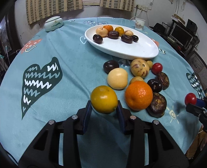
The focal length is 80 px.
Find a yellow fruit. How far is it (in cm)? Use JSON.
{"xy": [104, 99], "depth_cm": 9.6}
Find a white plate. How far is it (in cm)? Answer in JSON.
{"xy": [135, 48], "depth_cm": 23.2}
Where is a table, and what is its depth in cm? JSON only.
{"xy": [72, 72], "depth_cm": 15.8}
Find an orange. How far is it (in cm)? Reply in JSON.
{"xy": [138, 95], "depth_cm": 9.9}
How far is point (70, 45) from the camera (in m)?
0.225
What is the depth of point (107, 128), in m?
0.103
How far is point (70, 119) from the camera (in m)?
0.071
